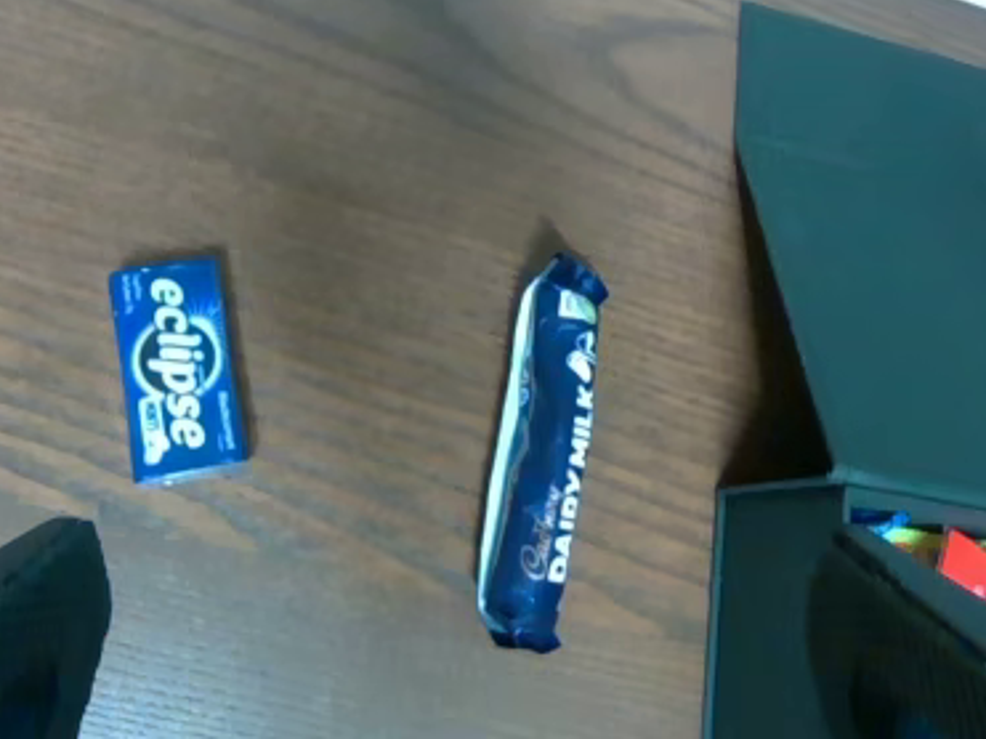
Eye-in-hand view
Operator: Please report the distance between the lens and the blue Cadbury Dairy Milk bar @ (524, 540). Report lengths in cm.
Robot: That's 31.3 cm.
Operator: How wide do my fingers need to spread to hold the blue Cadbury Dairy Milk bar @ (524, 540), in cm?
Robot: Maybe 3.4 cm.
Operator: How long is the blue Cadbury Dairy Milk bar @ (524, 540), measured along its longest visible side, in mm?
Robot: My estimate is 149 mm.
